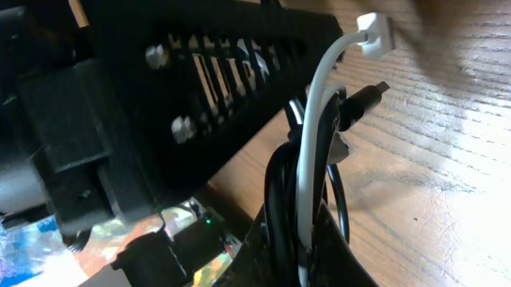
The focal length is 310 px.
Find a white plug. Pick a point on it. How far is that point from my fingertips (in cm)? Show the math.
Where the fingertips would meet: pixel (284, 228), depth ≈ 9.5 cm
White plug: pixel (373, 22), depth ≈ 15.5 cm
Ahead = object depth - fingertip depth = 15.5 - 9.5 = 6.0 cm
Right of the fingertips ≈ 4.5 cm
Down from the fingertips ≈ -8.3 cm
Distance = √(ahead² + right² + down²) = √(6.0² + 4.5² + (-8.3)²) = 11.2 cm
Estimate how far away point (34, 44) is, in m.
0.074
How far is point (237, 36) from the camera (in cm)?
9.5
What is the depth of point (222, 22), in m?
0.091
